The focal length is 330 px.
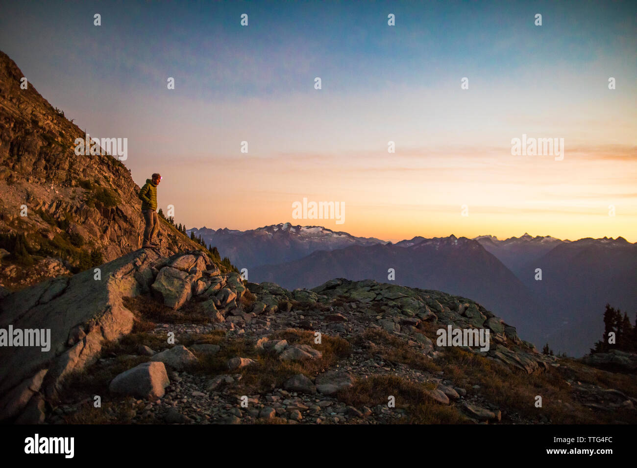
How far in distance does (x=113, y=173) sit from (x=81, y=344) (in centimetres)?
5620

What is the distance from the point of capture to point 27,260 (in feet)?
85.1

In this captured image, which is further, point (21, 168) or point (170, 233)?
point (170, 233)

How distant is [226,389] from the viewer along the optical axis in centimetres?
1112

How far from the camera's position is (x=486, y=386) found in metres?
15.0

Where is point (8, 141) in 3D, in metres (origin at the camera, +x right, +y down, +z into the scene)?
(-34.94, -10.45, 37.56)

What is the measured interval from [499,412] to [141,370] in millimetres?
12720

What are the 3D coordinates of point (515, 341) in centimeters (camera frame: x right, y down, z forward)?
(1799, 988, 3052)

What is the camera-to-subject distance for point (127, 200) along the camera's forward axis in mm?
55875

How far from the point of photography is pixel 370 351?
53.7ft

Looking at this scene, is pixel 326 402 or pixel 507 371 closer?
pixel 326 402

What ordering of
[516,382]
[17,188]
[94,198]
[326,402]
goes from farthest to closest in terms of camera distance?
[94,198] > [17,188] > [516,382] > [326,402]

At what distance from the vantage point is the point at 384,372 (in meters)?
14.2

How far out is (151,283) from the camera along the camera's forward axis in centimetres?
1934

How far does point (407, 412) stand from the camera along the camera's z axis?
1103 cm

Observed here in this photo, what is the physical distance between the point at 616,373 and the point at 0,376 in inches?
1529

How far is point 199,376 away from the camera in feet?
39.6

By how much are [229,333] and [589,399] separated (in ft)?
63.8

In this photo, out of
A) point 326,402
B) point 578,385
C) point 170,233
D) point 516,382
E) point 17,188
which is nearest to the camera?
point 326,402

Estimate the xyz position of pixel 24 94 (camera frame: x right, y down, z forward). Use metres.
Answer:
(-40.47, -19.21, 45.97)

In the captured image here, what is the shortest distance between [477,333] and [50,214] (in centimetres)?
4419

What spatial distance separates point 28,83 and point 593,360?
77.8 m
